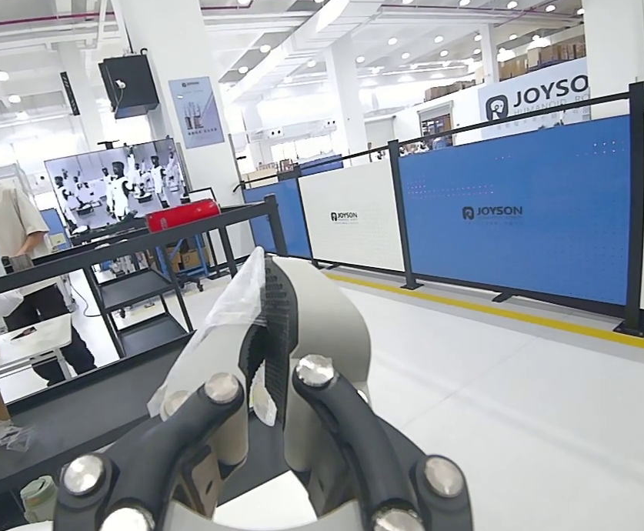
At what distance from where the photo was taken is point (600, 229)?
192.9 centimetres

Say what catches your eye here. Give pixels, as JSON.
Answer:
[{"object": "film", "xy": [229, 313]}]

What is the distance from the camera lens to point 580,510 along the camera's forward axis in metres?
1.128

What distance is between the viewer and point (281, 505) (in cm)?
63.3

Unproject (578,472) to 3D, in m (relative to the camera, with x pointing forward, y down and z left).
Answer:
(1.251, 0.677, -0.832)

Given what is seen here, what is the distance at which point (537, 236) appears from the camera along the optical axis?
216.1 cm

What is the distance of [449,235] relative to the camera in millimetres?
2554

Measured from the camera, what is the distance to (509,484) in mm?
1246

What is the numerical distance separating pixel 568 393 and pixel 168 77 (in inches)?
151.79

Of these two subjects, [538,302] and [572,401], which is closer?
[572,401]

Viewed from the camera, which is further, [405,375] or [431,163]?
[431,163]

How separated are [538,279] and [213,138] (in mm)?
3017

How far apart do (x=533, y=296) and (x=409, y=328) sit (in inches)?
29.01

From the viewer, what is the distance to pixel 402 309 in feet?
8.487

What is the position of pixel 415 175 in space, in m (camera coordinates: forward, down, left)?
(2.585, -0.572, -0.620)

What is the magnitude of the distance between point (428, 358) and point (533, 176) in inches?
44.03

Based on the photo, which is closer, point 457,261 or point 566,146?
point 566,146

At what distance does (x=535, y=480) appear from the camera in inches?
49.10
